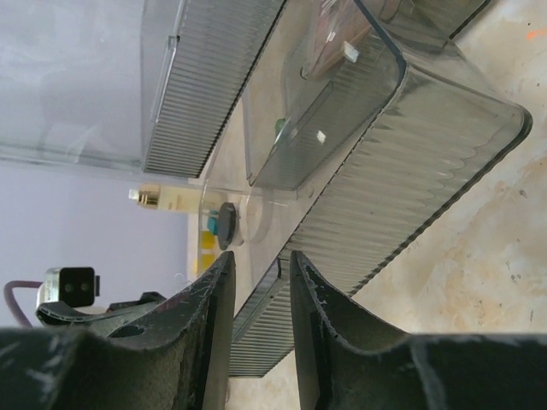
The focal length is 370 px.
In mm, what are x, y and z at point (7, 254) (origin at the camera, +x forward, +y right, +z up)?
(786, -573, -106)

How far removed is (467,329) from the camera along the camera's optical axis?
197 millimetres

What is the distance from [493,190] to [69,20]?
0.682 m

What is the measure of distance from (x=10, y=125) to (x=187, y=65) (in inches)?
32.04

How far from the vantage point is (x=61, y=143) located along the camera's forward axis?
89.1cm

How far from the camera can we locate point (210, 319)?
0.083 m

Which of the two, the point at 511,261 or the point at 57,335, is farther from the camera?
the point at 511,261

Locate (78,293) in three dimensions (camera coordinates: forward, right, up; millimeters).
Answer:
(380, -203, -92)

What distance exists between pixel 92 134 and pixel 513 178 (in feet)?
2.924

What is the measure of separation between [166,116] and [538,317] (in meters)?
0.246

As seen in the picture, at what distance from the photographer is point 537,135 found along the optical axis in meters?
0.175

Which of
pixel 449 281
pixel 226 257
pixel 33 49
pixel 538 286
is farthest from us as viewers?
pixel 33 49

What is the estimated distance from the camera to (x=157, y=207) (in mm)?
588

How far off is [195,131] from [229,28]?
9.5 cm

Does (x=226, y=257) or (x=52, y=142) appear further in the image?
(x=52, y=142)

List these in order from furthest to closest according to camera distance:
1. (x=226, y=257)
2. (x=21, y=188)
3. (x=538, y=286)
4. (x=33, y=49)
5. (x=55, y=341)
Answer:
(x=21, y=188)
(x=33, y=49)
(x=538, y=286)
(x=226, y=257)
(x=55, y=341)

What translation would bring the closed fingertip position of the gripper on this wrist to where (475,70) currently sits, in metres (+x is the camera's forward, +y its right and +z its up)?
(0.038, 0.107, 0.090)

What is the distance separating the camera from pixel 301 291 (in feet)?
0.336

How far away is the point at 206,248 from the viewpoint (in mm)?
678

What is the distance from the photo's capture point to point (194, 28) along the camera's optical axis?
199 mm

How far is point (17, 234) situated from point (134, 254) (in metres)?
0.252

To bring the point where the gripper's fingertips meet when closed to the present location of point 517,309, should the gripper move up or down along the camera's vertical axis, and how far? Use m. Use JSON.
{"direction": "down", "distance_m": 0.029}

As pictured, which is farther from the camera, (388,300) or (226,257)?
(388,300)

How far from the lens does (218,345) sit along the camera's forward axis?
91 millimetres

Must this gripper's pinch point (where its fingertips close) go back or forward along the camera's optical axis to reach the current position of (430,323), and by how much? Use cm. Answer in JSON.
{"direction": "forward", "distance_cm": 7.2}

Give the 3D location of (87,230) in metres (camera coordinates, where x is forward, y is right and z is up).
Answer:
(0.874, -0.442, -0.060)

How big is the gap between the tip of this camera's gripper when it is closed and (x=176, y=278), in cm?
81.5
